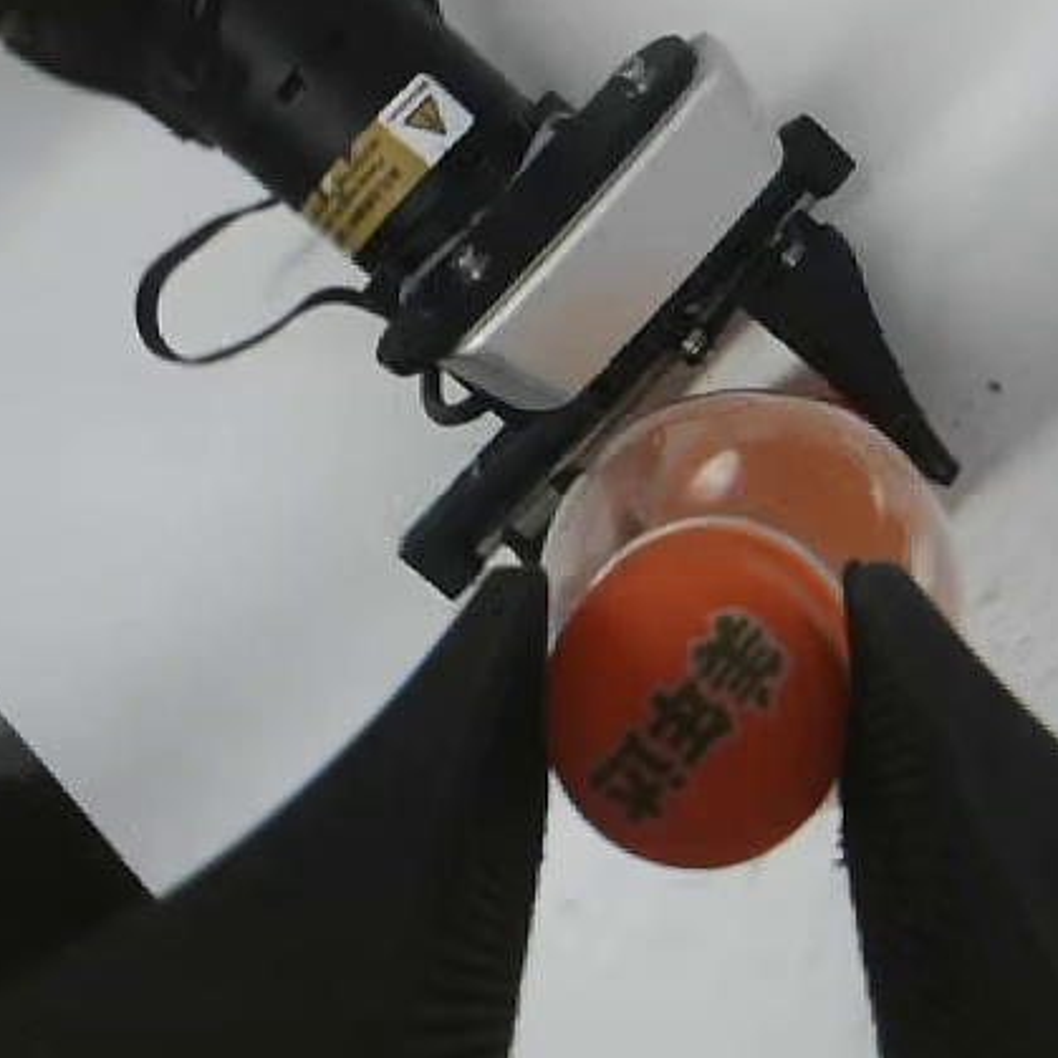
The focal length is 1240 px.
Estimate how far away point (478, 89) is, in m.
0.270
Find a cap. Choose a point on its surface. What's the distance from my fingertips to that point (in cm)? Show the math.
Where the fingertips would meet: at (700, 666), depth ~ 12.1 cm
Cap: at (700, 695), depth ~ 11.3 cm
Ahead = object depth - fingertip depth = 11.3 - 12.1 = -0.8 cm
Right of the fingertips ~ 0.0 cm
Down from the fingertips ~ 0.1 cm
Total distance = sqrt(ahead**2 + right**2 + down**2) = sqrt((-0.8)**2 + 0.0**2 + 0.1**2) = 0.8 cm
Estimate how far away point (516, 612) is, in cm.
10.5
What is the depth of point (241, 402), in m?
0.378
